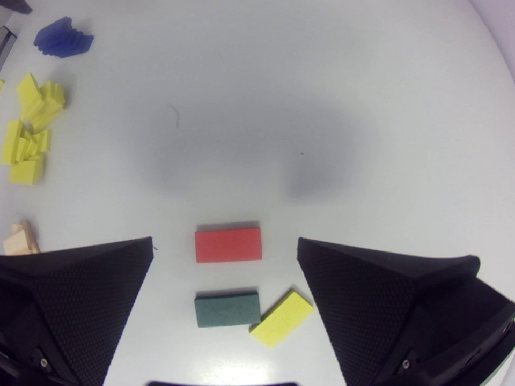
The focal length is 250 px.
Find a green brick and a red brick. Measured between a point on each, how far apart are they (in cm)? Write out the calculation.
Green brick: pixel (228, 309), depth ≈ 14.3 cm
Red brick: pixel (228, 244), depth ≈ 15.1 cm
Offset across the image ≈ 4.3 cm
Depth offset = 15.1 - 14.3 = 0.8 cm
Straight-line distance = √(offset across the image² + depth offset²) = √(4.3² + 0.8²) = 4.4 cm
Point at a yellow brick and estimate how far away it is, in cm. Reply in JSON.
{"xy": [280, 319], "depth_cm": 13.9}
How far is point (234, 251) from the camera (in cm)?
15.0
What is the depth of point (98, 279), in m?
0.06
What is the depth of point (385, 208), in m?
0.15
